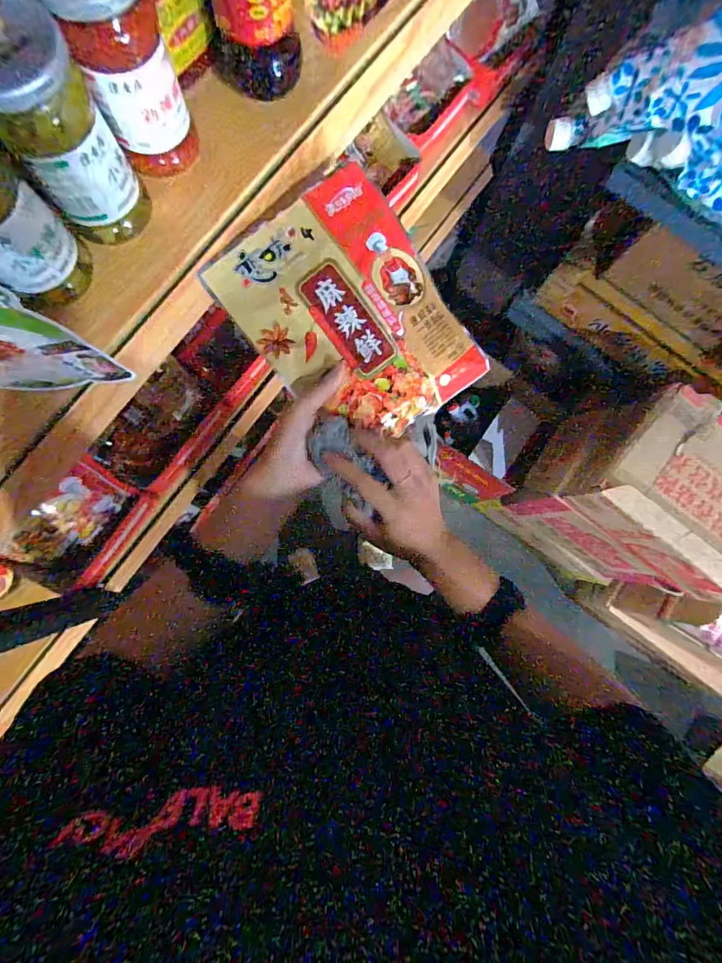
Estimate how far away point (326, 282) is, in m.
0.354
